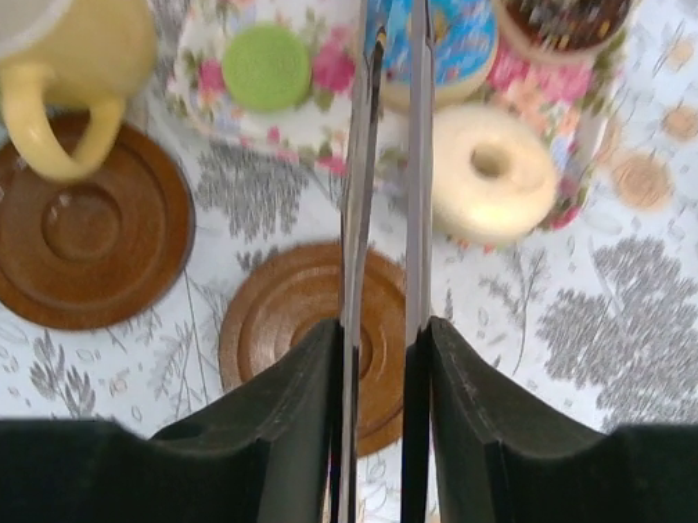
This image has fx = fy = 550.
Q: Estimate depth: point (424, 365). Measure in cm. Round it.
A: 13 centimetres
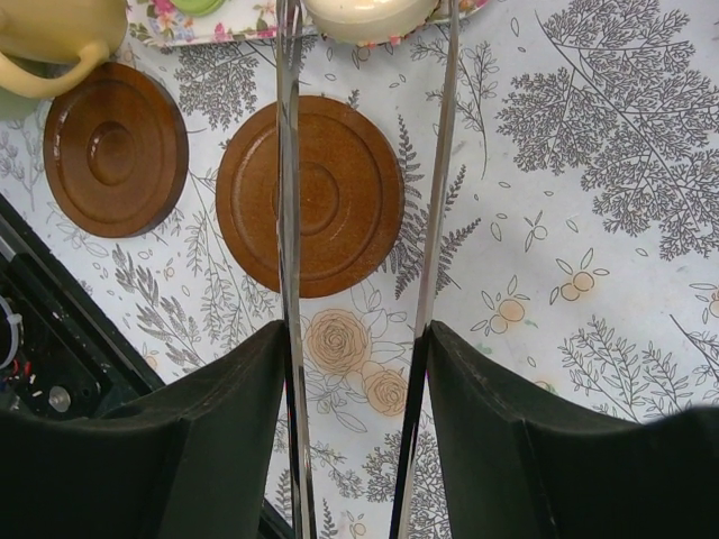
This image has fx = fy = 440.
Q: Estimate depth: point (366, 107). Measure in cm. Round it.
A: 24 centimetres
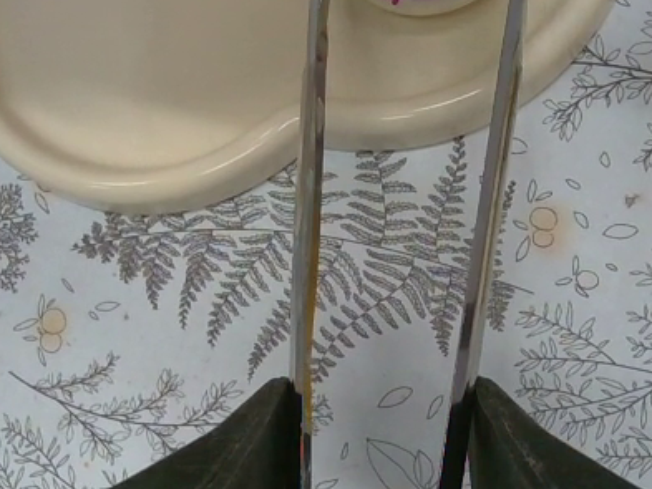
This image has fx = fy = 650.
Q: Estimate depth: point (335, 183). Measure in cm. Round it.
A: 23 centimetres
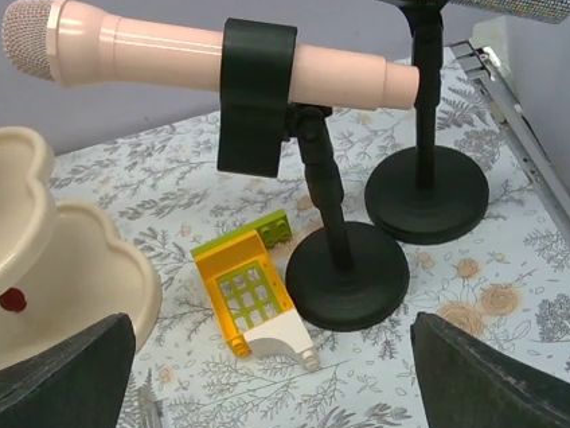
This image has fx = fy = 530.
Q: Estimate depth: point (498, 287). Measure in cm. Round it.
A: 44 centimetres
